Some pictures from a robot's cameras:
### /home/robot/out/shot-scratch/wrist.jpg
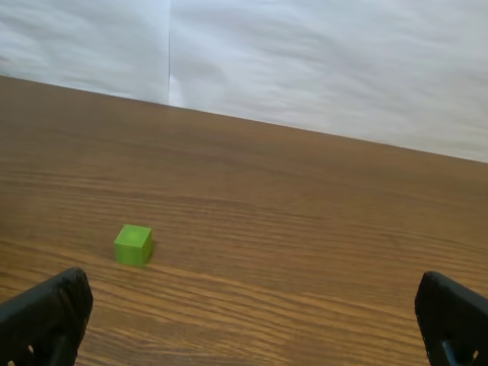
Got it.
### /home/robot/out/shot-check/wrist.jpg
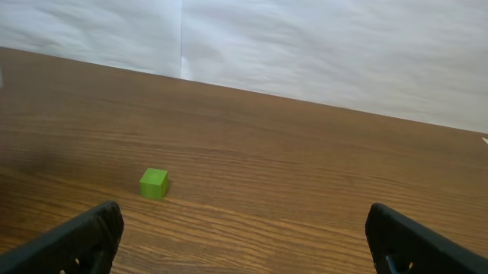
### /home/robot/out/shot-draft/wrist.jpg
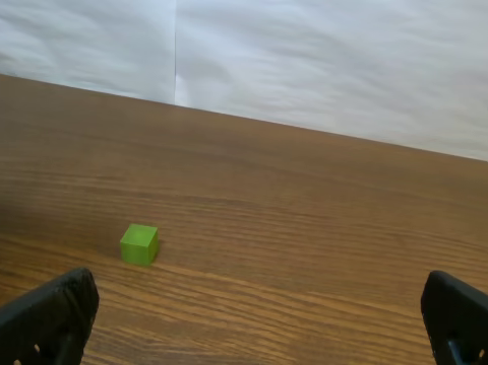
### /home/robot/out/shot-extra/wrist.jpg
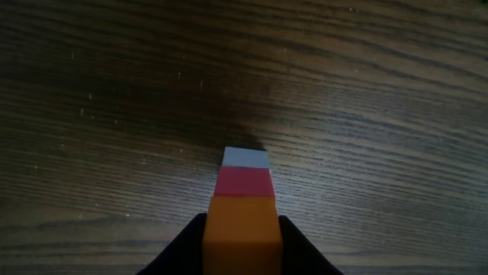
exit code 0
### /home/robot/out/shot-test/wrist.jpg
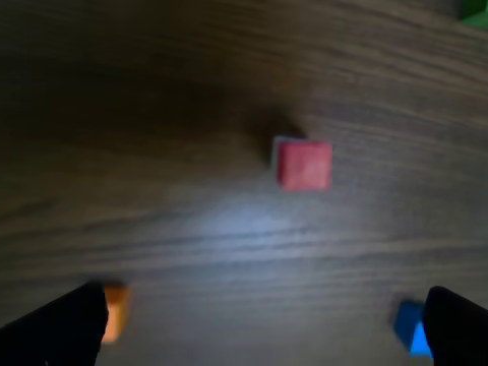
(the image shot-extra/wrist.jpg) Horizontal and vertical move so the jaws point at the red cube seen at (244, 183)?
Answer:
For the TCP to aim directly at the red cube seen at (244, 183), the required in-plane correction is 0.1 cm to the right and 1.0 cm up.
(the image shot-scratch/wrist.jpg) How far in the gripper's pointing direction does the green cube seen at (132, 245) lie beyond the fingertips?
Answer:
Along where the gripper points, the separation between its tips and the green cube seen at (132, 245) is 16.6 cm.
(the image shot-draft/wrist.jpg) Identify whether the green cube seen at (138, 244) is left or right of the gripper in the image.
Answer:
Relative to the end effector, the green cube seen at (138, 244) falls on the left.
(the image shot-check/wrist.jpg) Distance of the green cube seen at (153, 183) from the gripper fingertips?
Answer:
Measured from the fingertips, the green cube seen at (153, 183) is 23.2 cm away.
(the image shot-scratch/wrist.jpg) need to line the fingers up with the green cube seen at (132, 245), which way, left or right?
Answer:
The green cube seen at (132, 245) is positioned to the gripper's left.
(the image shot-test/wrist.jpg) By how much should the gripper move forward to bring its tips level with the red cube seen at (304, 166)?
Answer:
Ignoring sideways offset, the red cube seen at (304, 166) is ahead of the fingertips along the gripper's pointing direction by 9.2 cm.
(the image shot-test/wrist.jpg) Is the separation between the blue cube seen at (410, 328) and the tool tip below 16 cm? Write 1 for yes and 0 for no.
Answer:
0
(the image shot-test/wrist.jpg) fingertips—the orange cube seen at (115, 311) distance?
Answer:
Straight-line range from the fingertips to the orange cube seen at (115, 311): 16.1 cm.
